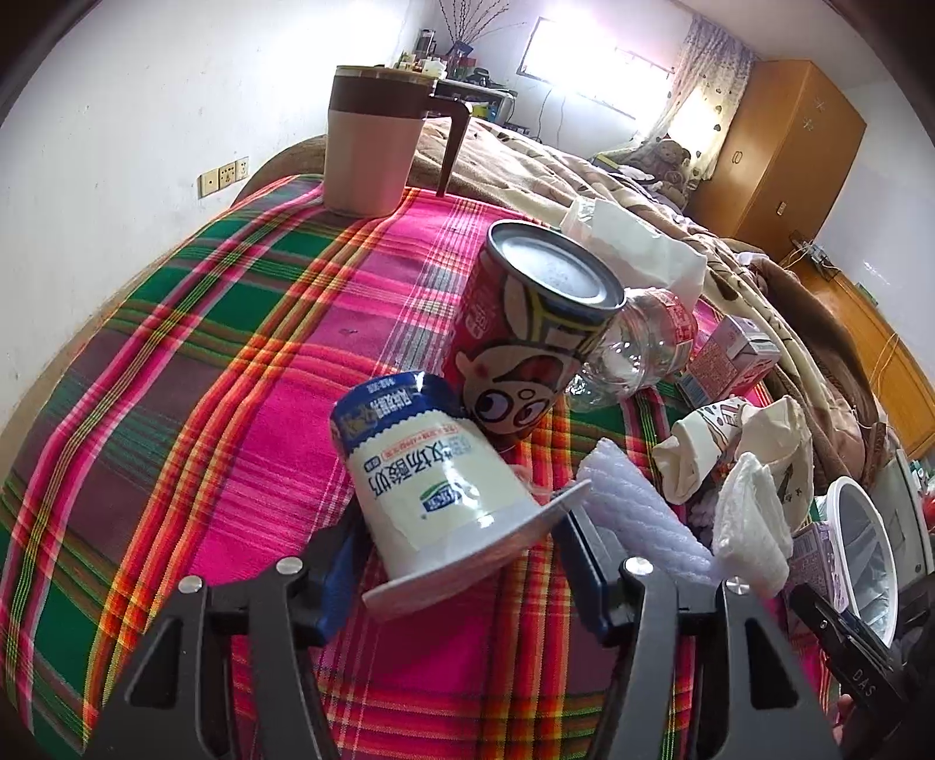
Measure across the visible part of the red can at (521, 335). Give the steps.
Real size ≈ 4.5 cm
Endpoints: (463, 295), (577, 373)
Size in the image = √((577 − 463)² + (373 − 295)²) = 138 px
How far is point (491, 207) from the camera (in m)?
0.332
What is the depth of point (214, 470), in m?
0.113
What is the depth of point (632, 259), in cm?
26.1
